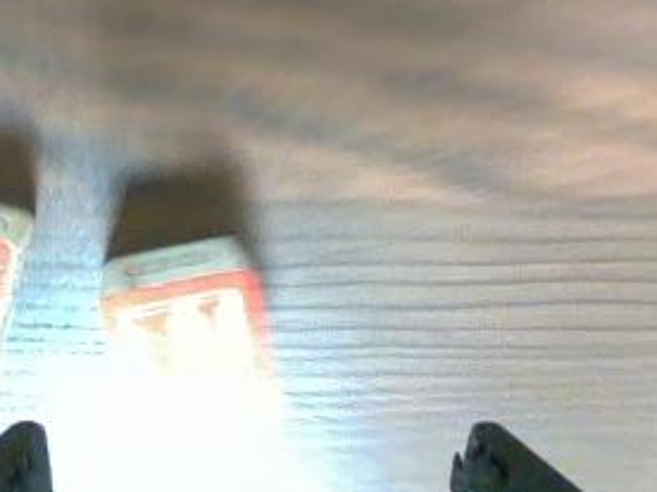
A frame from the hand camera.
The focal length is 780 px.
Pixel (560, 410) or pixel (82, 172): which one is farther away from the camera?
Pixel (560, 410).
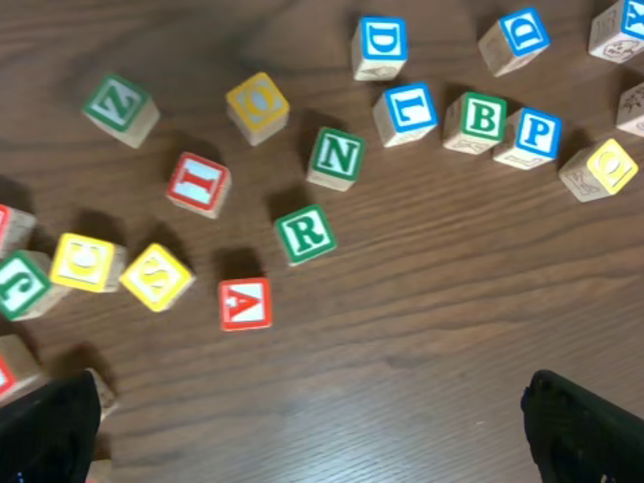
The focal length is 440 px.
Pixel (609, 368) or pixel (57, 91): which one is farther away from the camera?
Pixel (609, 368).
